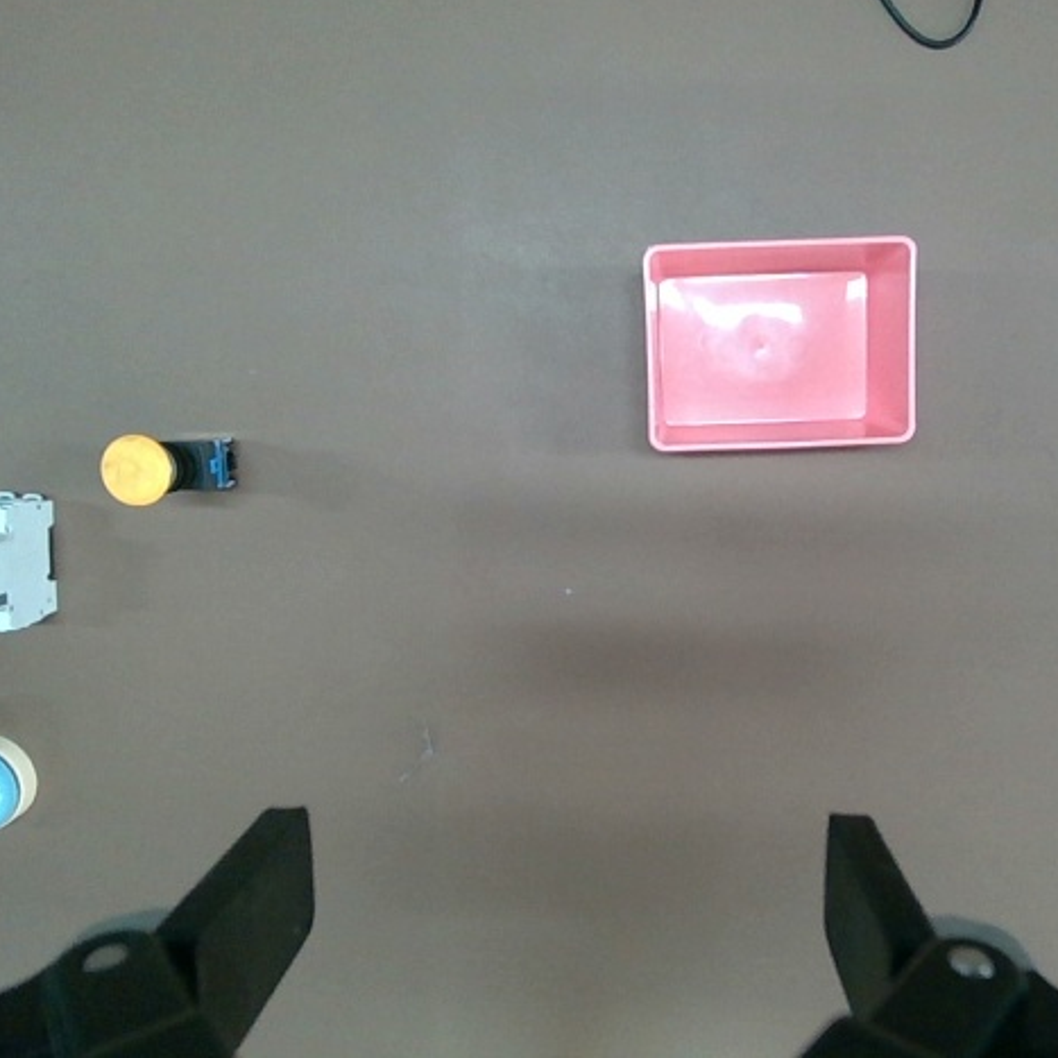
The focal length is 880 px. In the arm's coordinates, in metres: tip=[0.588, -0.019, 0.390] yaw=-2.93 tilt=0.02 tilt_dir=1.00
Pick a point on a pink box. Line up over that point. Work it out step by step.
Pink box: pixel (778, 345)
Spot straight below the gripper: (620, 532)
Offset right in the image: about 0.098 m
Offset up in the image: about 0.115 m
Image right, in the arm's axes = (cos(yaw), sin(yaw)) = (cos(-2.93), sin(-2.93)) = (-0.978, -0.210)
Image up, in the arm's axes = (-sin(yaw), cos(yaw)) = (0.210, -0.978)
Move = offset right * image right + offset up * image up = 0.098 * (-0.978, -0.210) + 0.115 * (0.210, -0.978) = (-0.072, -0.133) m
New position = tip + move = (0.588, -0.019) + (-0.072, -0.133) = (0.516, -0.152) m
Distance to move = sqrt((-0.072)^2 + (-0.133)^2) = 0.151 m
Lined up before moving (within 0.02 m)? 0.151 >= 0.02, so no
